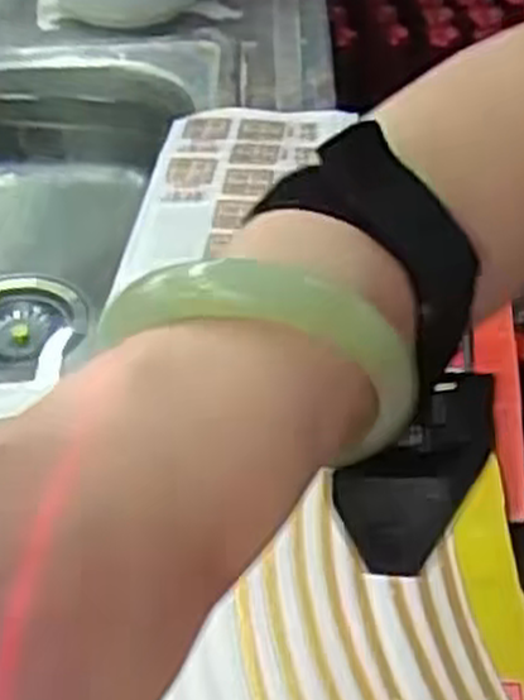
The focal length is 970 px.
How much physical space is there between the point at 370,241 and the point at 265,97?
23.35 inches

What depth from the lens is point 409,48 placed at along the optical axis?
2239 millimetres

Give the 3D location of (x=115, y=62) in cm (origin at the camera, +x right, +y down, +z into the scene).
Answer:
(-12.4, -23.7, 86.8)

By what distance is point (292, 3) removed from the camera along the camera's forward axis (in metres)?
0.973

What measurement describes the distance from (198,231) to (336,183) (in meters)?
0.398

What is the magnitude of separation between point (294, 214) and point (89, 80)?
0.676m

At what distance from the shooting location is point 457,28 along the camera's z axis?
2396mm

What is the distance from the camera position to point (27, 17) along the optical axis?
96.1cm

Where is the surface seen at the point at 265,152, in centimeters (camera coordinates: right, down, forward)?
(0.2, -13.5, 71.3)

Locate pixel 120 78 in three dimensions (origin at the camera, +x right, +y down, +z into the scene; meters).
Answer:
(-0.120, -0.223, 0.866)

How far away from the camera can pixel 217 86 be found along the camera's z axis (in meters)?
0.821

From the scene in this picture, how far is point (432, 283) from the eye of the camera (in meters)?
0.249

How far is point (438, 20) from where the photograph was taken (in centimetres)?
232.9

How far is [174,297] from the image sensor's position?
21.1 cm

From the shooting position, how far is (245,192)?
2.198ft
